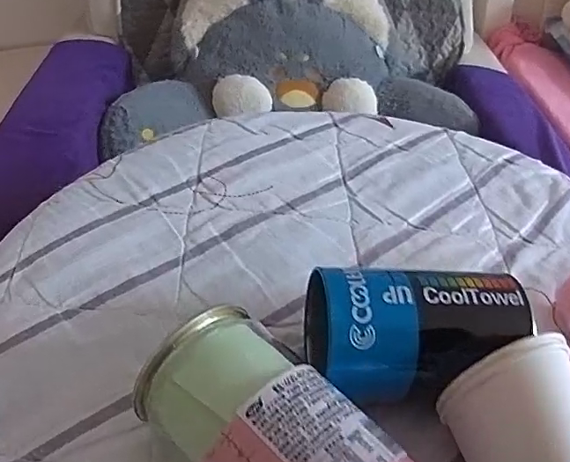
The spot at pixel (x=462, y=276) — depth? Measure in cm. Digits only. Answer: 26.0
i need the depth for the spot at pixel (x=156, y=300)
Measure in cm. Digits only. Answer: 30.3
For the spot at pixel (x=397, y=426) and the spot at pixel (x=495, y=150), which is farther from the camera? Answer: spot at pixel (x=495, y=150)
The spot at pixel (x=272, y=417) is how far from the camera? Measure in cm. Digits only. Answer: 18.5
